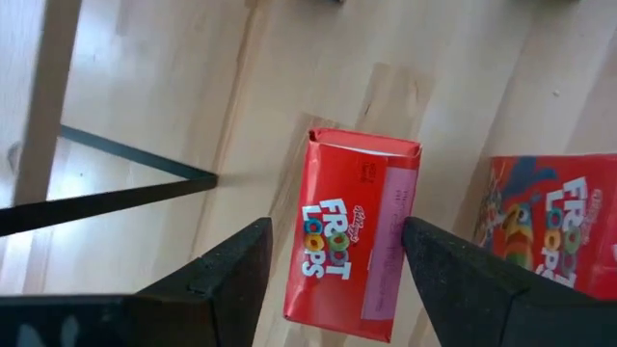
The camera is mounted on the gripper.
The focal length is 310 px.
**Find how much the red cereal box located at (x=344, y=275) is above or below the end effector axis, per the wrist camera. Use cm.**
down: 1.4 cm

